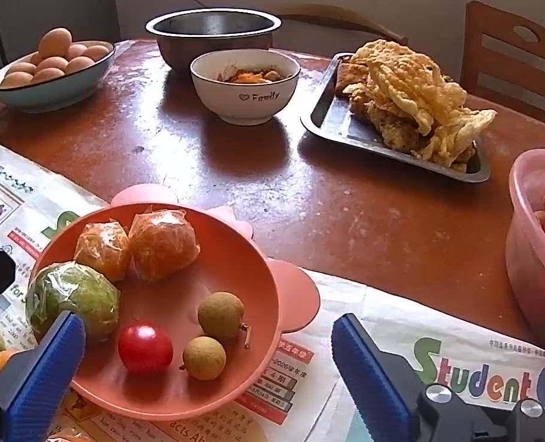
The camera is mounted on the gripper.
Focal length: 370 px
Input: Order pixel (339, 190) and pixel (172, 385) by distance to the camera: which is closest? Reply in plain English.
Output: Pixel (172, 385) is nearer the lens.
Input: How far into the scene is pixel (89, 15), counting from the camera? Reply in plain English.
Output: I'd estimate 91.2 cm.
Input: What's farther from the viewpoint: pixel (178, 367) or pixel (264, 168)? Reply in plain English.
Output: Probably pixel (264, 168).
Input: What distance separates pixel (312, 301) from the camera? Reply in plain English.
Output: Pixel (312, 301) sits about 19.5 cm away.
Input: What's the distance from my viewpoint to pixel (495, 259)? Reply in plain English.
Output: Pixel (495, 259) sits about 26.3 cm away.
